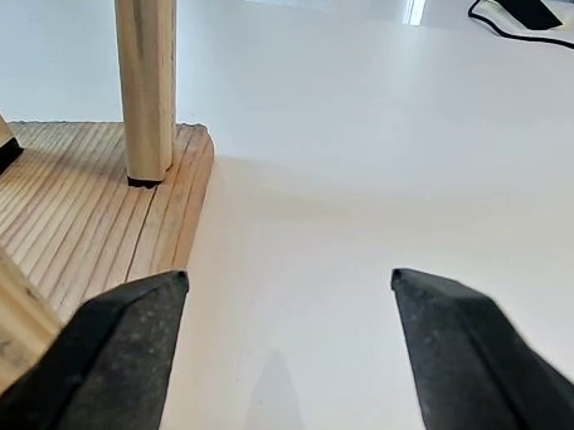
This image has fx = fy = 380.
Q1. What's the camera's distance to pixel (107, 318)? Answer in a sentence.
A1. That's 6.8cm.

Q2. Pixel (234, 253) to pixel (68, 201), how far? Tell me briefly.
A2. About 9.3cm, straight-line.

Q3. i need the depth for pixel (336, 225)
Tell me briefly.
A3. 21.8cm.

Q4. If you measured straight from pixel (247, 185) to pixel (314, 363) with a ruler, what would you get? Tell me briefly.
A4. 12.7cm

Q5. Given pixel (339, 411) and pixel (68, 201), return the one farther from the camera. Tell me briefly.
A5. Farther: pixel (68, 201)

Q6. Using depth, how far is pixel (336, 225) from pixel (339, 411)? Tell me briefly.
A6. 10.6cm

